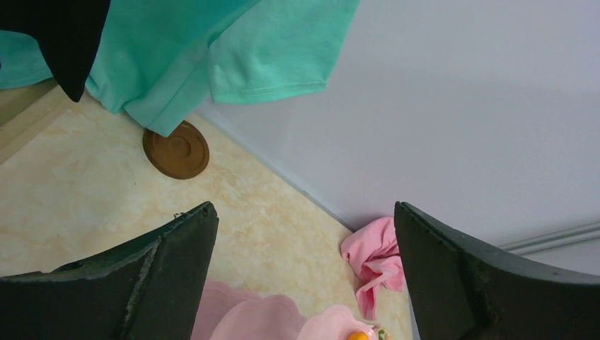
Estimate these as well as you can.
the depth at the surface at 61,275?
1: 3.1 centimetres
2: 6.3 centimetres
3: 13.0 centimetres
2
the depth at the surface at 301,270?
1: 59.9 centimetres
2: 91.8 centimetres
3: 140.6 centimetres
1
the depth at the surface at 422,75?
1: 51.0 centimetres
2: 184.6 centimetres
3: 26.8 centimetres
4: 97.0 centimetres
1
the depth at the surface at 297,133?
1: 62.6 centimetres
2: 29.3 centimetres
1
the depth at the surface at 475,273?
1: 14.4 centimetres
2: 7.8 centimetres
2
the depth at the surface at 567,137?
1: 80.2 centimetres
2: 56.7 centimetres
2
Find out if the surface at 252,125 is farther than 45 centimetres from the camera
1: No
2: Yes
2
